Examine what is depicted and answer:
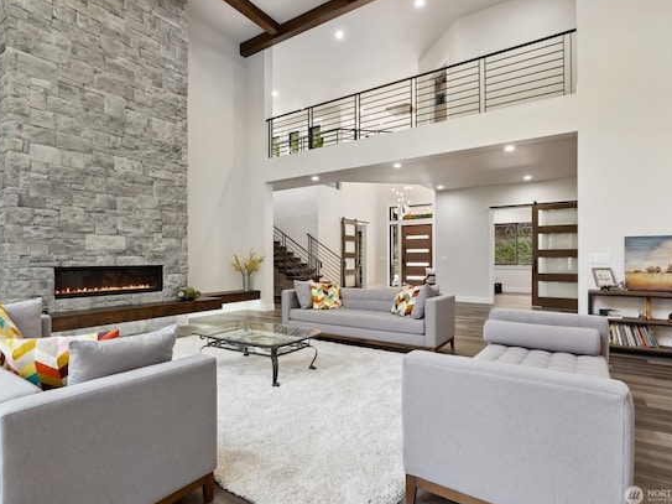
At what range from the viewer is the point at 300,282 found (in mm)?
5454

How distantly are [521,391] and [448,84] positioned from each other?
7.56 meters

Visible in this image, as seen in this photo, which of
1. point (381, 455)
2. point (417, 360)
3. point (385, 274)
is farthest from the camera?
point (385, 274)

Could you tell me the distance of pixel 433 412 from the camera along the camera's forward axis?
1.65 metres

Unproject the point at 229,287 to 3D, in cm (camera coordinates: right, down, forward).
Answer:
(-225, 76, 790)

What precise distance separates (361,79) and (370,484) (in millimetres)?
9553

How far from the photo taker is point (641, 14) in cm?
459

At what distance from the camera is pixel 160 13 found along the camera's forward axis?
6030 mm

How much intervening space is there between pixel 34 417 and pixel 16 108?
4952mm

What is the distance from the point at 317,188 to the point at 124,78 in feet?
19.7

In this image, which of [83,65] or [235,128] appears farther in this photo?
[235,128]

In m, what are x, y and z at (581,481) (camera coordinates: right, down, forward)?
(0.86, 0.81, 1.38)

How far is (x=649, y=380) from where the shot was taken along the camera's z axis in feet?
11.9

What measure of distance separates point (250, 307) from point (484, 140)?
5411 mm

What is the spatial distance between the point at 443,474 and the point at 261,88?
811 centimetres

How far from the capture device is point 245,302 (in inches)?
313

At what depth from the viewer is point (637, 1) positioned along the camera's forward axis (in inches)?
181

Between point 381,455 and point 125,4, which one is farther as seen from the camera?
point 125,4

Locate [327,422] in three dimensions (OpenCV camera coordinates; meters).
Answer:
(-0.06, 1.16, 2.57)

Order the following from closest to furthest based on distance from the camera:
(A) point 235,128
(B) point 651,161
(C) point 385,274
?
(B) point 651,161, (A) point 235,128, (C) point 385,274

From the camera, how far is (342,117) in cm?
1140

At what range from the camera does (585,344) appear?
276 centimetres

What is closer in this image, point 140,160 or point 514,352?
point 514,352
